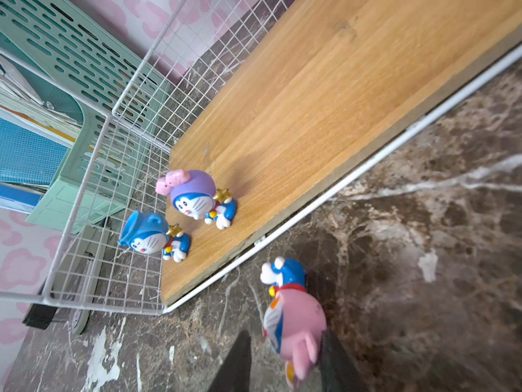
How much farther forward along the gripper's pointing direction is the small pink toy at (294, 320) than the fingertips? Tell me briefly.
About 0.2 inches, forward only.
How much farther forward along the gripper's pointing direction is the blue toy at (147, 234) than the fingertips? Tell me briefly.
About 3.1 inches, forward only.
How far left or right should I steer the arm to line up with the blue toy at (147, 234)? Tell me briefly.
Best guess: 3.9 inches to the left.
What's the planar correction from the current tool axis to the small pink toy at (294, 320)? Answer in a sentence.
Move 0.1 inches to the right and 0.2 inches up.
